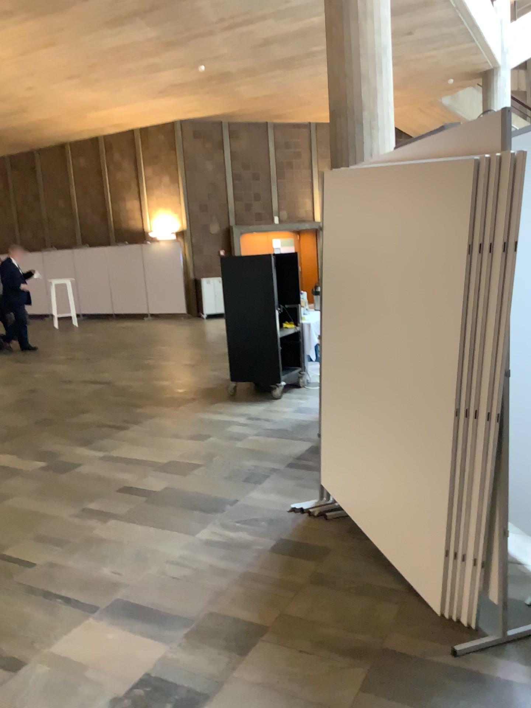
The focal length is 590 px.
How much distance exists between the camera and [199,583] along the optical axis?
2.77 metres

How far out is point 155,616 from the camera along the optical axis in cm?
253

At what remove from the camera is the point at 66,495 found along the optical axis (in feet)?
12.9

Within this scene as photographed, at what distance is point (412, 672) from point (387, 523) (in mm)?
735

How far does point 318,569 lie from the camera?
2.81 m

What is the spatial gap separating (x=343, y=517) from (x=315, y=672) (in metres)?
1.22

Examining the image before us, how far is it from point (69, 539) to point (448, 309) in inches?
95.8

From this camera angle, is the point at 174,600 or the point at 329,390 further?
the point at 329,390

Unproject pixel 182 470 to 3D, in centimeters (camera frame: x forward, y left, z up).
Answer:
(423, 61, -85)

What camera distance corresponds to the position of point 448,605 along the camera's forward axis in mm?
2369

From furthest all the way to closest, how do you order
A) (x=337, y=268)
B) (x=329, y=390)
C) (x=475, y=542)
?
(x=329, y=390), (x=337, y=268), (x=475, y=542)

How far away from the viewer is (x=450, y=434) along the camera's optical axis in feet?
7.27

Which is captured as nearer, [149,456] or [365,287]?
[365,287]

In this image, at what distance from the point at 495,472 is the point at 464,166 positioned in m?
1.10

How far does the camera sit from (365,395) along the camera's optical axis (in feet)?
9.34

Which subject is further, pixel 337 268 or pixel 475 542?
pixel 337 268

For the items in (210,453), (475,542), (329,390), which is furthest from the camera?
(210,453)

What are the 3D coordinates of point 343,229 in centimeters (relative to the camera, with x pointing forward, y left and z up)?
(286, -37, 60)

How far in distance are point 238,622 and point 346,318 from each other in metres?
1.50

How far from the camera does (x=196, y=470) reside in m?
4.21

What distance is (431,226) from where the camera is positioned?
7.21ft

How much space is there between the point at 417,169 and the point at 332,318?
1029 mm

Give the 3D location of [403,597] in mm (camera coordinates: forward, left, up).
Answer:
(2539, -594, -1063)
